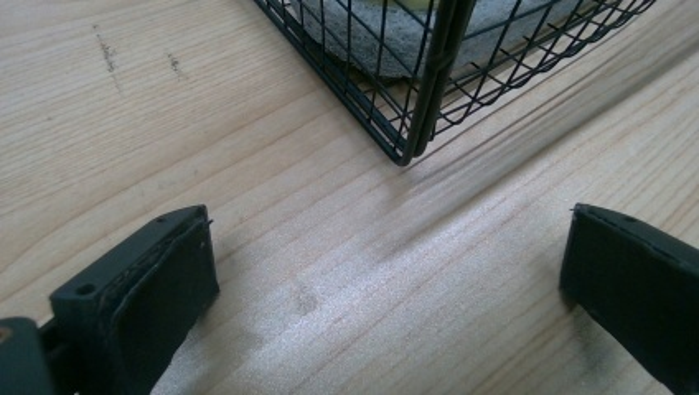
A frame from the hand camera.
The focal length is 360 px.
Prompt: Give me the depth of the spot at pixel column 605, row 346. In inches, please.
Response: About 3.5 in.

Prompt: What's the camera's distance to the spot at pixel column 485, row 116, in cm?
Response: About 12.3 cm.

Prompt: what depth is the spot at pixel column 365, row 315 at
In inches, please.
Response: About 3.7 in.

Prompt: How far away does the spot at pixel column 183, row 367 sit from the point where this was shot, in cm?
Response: About 8.8 cm.

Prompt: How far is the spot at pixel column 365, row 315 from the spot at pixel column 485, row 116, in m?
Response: About 0.078 m.

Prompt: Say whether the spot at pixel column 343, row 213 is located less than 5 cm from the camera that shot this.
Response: No.

